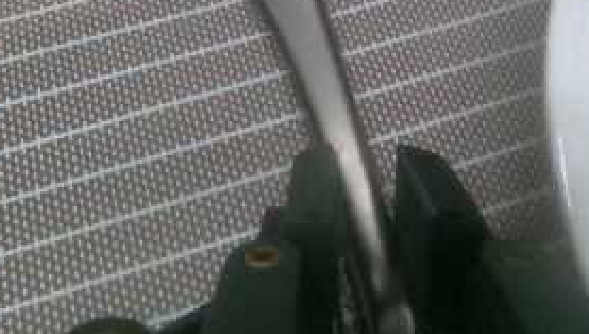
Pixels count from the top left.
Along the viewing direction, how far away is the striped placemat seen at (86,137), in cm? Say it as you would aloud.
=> twelve centimetres
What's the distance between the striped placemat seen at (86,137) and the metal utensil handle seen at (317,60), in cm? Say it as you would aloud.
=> six centimetres
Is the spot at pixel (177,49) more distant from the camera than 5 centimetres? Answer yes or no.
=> yes
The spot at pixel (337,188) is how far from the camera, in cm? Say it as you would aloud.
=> nine centimetres
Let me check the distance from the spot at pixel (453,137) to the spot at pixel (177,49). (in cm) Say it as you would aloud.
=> eight centimetres
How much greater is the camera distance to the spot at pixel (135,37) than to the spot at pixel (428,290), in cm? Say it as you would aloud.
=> five centimetres
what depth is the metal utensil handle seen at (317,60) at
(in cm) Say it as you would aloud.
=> ten centimetres
